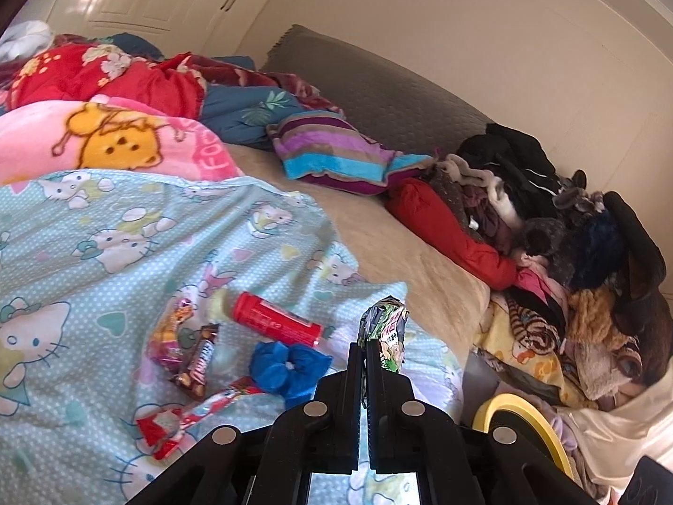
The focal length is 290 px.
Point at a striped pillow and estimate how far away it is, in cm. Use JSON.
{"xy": [342, 153], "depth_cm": 70.6}
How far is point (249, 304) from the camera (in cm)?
27.6
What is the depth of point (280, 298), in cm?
33.3
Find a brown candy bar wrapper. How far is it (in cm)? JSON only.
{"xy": [198, 361], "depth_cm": 20.2}
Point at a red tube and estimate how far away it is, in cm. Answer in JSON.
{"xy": [276, 318], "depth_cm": 27.8}
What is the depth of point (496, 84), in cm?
129.4
